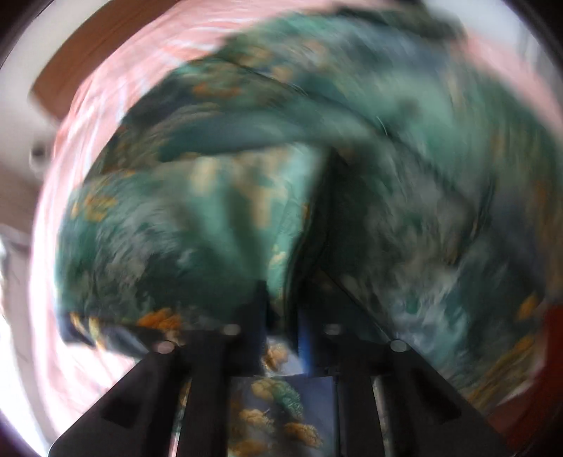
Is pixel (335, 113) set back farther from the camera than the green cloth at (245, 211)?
Yes.

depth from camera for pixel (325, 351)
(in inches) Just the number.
2.6

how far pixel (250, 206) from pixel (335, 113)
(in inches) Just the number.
4.5

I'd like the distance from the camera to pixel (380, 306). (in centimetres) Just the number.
10.8

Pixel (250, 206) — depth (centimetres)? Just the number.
12.9

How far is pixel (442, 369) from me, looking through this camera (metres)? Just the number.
0.081

